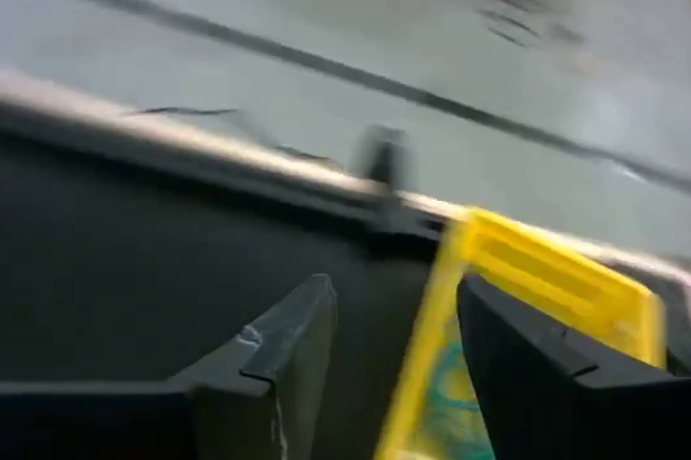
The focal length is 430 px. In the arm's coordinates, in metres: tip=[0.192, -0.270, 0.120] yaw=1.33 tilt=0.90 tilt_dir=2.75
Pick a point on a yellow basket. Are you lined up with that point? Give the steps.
Yellow basket: pixel (599, 302)
Going straight down, the gripper lands at: (335, 388)
Error right in the image ≈ 0.138 m
Error up in the image ≈ 0.041 m
Image right, in the arm's axes = (cos(yaw), sin(yaw)) = (cos(1.33), sin(1.33)) = (0.238, 0.971)
Image up, in the arm's axes = (-sin(yaw), cos(yaw)) = (-0.971, 0.238)
Move = error right * image right + error up * image up = 0.138 * (0.238, 0.971) + 0.041 * (-0.971, 0.238) = (-0.007, 0.144) m
Target = tip + move = (0.192, -0.270) + (-0.007, 0.144) = (0.185, -0.126) m
Distance to move = sqrt((-0.007)^2 + 0.144^2) = 0.144 m
Lined up (within 0.02 m)? 0.144 >= 0.02, so no
